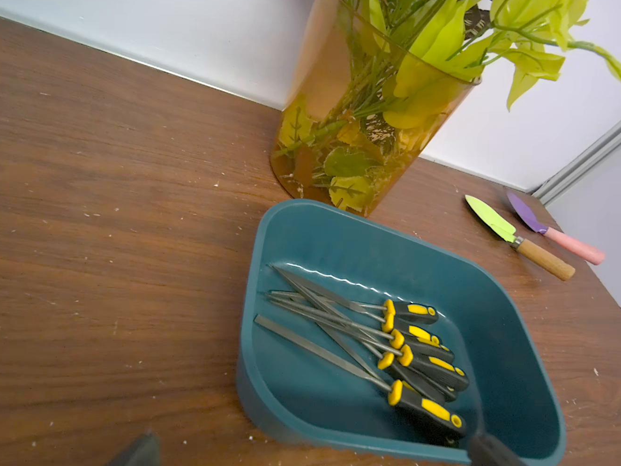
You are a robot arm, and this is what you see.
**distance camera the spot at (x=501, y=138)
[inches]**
24.1 in.

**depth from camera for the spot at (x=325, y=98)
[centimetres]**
31.1 cm.

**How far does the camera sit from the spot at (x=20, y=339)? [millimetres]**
175 mm.

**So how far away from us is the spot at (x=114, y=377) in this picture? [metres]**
0.181 m.

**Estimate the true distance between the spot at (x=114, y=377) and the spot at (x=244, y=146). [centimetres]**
26.0 cm.

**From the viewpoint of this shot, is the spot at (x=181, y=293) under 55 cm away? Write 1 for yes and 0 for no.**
1

